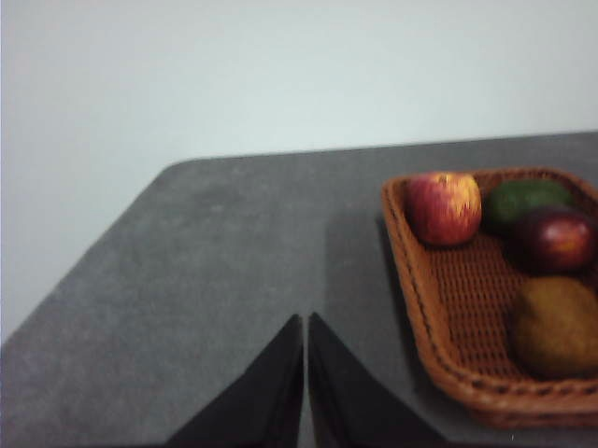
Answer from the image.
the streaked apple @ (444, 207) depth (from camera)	38.7 centimetres
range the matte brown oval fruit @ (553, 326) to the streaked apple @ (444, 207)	15.2 centimetres
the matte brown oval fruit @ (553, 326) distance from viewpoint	25.9 centimetres
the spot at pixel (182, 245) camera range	49.4 centimetres
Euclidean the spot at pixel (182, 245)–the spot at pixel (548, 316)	37.5 centimetres
